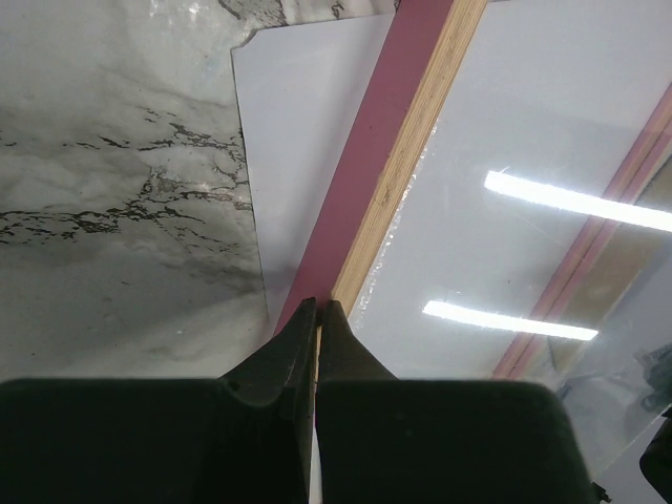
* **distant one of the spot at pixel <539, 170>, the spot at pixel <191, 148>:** the spot at pixel <539, 170>
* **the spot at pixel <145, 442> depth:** 3 cm
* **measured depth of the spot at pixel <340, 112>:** 14 cm
